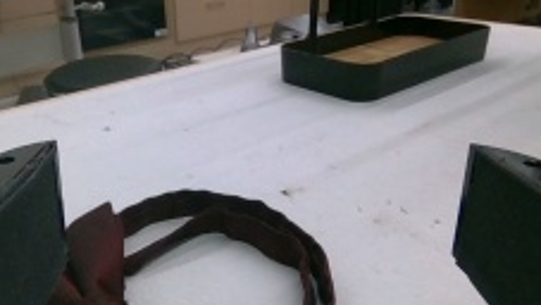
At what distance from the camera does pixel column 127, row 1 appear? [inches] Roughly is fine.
about 108 inches
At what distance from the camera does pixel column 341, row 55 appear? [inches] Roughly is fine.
about 20 inches
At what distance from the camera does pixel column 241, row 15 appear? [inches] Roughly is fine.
about 126 inches
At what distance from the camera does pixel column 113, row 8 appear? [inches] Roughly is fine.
about 106 inches
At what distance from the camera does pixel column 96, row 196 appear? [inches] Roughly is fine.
about 11 inches
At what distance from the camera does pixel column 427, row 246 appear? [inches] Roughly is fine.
about 9 inches
